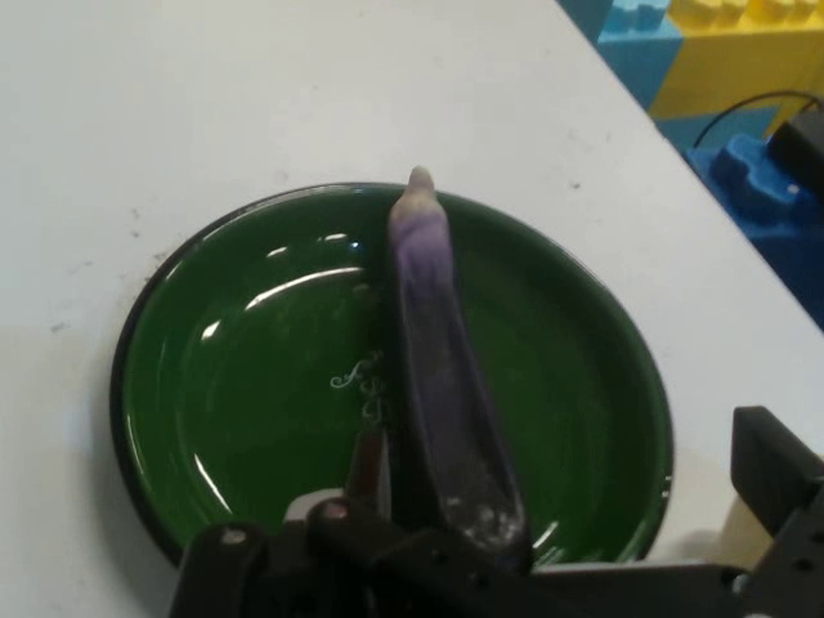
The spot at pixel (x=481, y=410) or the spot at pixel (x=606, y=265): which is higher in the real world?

spot at pixel (x=481, y=410)

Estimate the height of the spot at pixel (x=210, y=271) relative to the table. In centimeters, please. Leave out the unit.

2.4

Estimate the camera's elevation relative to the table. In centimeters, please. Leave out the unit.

28.7

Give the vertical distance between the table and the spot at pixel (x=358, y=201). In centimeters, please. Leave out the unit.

3.1

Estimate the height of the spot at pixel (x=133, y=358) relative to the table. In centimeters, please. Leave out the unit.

3.1

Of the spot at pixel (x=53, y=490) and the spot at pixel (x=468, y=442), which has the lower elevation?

spot at pixel (x=53, y=490)

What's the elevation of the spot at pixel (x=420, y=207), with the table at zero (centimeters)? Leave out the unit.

4.4

